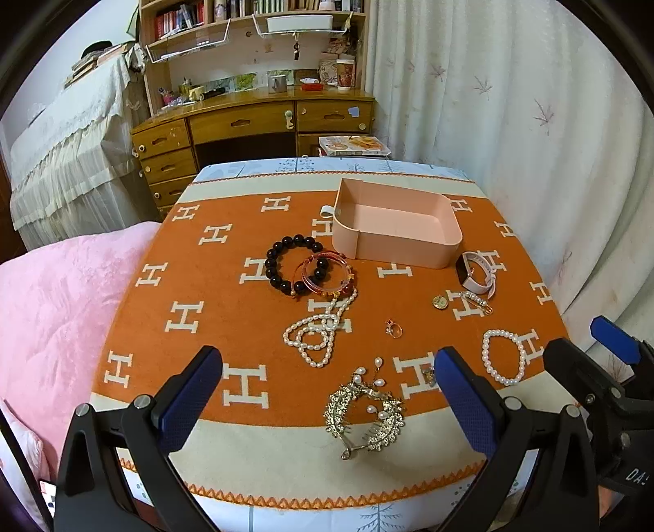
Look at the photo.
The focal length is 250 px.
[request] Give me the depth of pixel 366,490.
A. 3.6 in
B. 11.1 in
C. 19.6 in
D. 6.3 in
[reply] D
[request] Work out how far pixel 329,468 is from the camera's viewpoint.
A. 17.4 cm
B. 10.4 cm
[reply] A
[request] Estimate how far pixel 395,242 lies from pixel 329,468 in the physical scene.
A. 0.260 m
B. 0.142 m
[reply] A
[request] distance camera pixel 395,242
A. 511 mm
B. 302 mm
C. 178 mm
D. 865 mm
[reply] B
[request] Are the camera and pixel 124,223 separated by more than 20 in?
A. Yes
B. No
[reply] A
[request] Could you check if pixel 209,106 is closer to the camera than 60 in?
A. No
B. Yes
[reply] B
